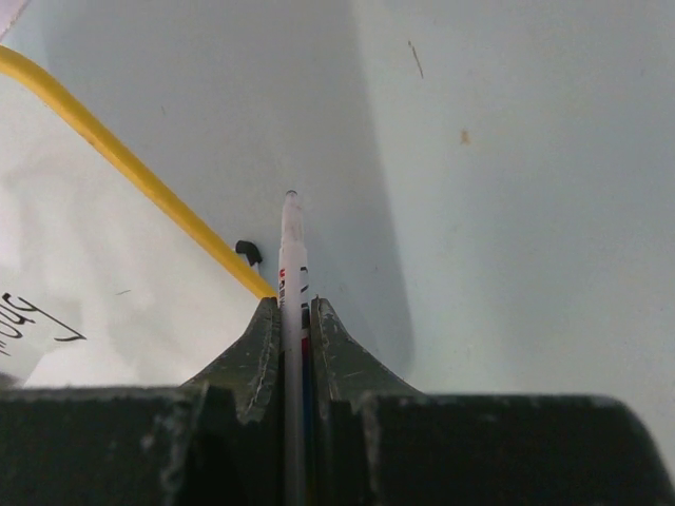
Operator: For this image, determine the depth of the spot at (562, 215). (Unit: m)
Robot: approx. 0.246 metres
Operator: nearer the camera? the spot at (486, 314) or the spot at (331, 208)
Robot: the spot at (486, 314)
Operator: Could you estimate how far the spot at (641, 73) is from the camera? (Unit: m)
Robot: approx. 0.226 metres
